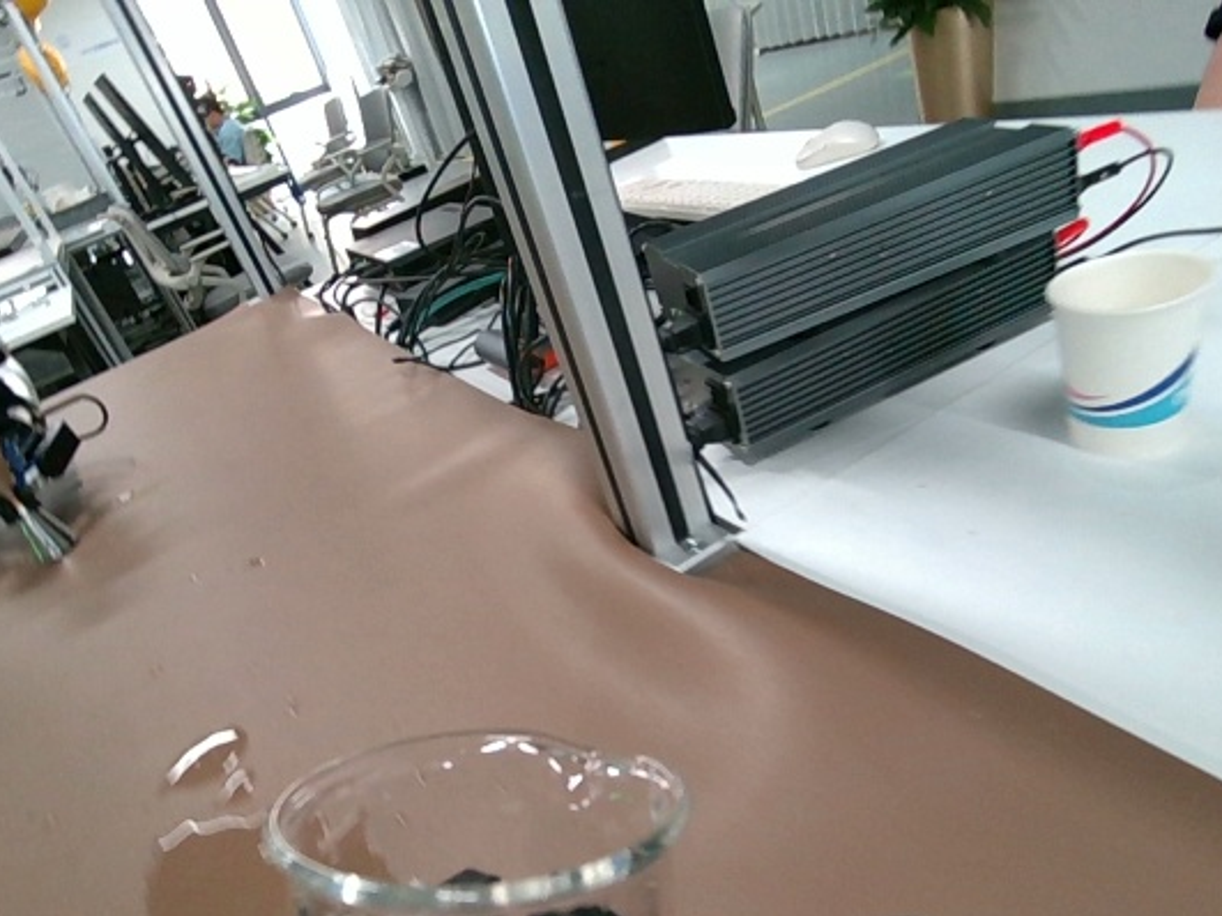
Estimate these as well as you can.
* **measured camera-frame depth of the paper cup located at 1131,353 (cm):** 41.5
